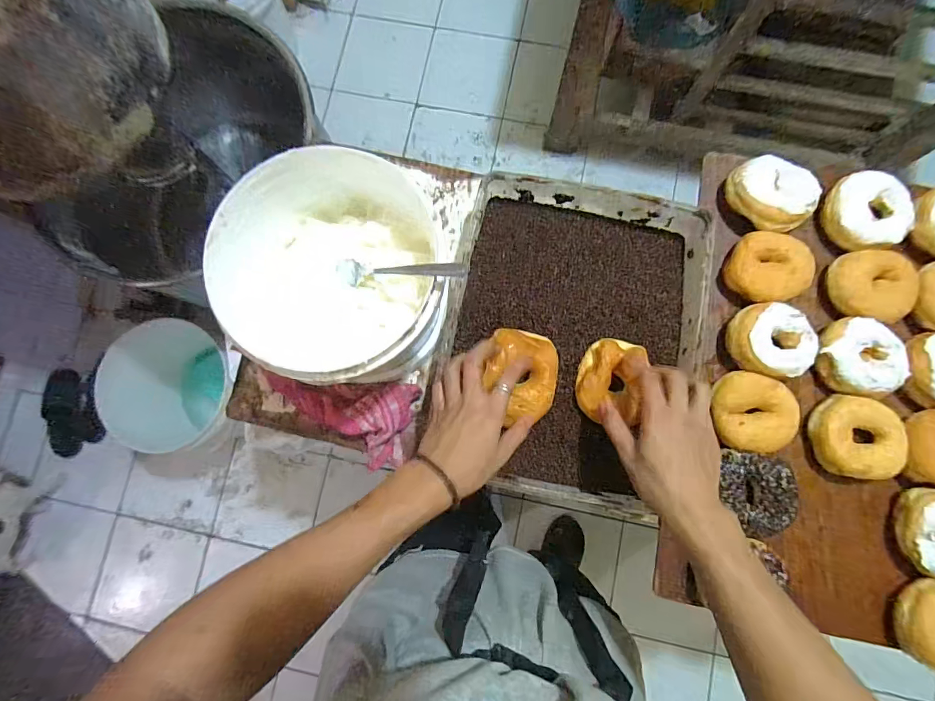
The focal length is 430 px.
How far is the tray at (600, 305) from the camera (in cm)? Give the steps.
Edges: (566, 181), (566, 508)
Real size ≈ 38.8 cm
Size in the image = 508 - 181 = 327 px
Distance = focal length × real size / size in the image = 430 × 38.8 / 327 = 51.0 cm
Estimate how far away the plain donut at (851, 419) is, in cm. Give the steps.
Edges: (807, 437), (907, 437)
Real size ≈ 11.6 cm
Size in the image = 907 - 807 = 100 px
Distance = focal length × real size / size in the image = 430 × 11.6 / 100 = 49.9 cm
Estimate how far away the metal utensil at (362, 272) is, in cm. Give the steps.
Edges: (337, 272), (467, 272)
Real size ≈ 12.7 cm
Size in the image = 467 - 337 = 130 px
Distance = focal length × real size / size in the image = 430 × 12.7 / 130 = 42.0 cm
